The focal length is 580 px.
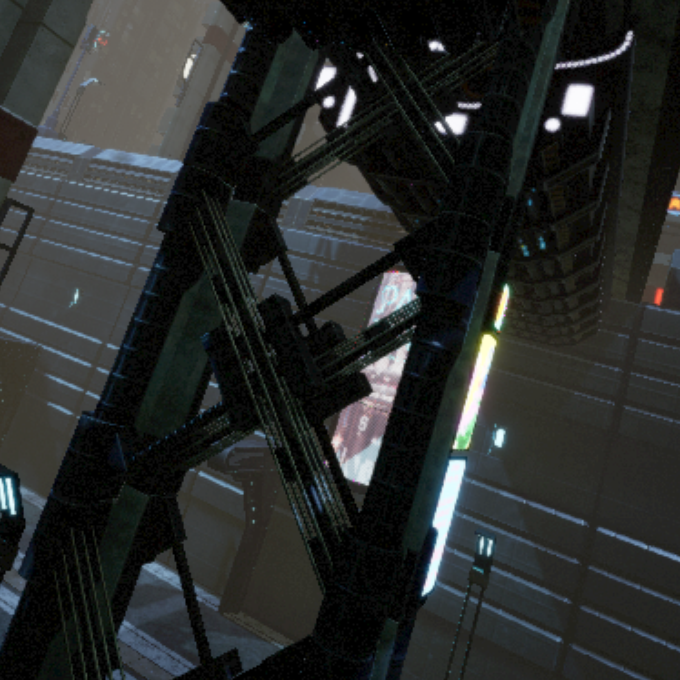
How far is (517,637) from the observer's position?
52.4 feet

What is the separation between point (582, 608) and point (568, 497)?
2.55 metres

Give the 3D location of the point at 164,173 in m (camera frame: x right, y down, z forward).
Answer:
(-7.44, -7.20, 24.28)

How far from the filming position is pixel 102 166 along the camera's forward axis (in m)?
25.9

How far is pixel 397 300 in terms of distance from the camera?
61.4 feet

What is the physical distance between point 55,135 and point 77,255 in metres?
9.44

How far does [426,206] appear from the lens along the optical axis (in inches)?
302

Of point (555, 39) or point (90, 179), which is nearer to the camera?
point (555, 39)

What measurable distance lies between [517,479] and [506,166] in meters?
14.0

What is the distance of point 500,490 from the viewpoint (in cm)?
1678

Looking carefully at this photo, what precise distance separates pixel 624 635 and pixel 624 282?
8.56m

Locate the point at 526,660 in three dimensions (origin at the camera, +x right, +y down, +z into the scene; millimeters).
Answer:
(4743, 7894, 15891)

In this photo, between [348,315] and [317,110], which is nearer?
[348,315]

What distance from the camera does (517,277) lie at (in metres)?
10.1

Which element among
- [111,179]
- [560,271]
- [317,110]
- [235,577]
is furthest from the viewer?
[317,110]

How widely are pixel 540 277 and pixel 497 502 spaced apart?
884 cm

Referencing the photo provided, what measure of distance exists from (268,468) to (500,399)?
23.6 ft

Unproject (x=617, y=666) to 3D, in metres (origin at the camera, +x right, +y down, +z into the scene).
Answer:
(6.69, 7.65, 15.06)

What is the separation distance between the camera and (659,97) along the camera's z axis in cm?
672

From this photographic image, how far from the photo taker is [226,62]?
29079 mm

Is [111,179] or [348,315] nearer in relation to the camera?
[348,315]

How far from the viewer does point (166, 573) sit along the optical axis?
2009cm

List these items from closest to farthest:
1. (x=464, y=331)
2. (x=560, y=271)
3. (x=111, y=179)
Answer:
(x=464, y=331) < (x=560, y=271) < (x=111, y=179)
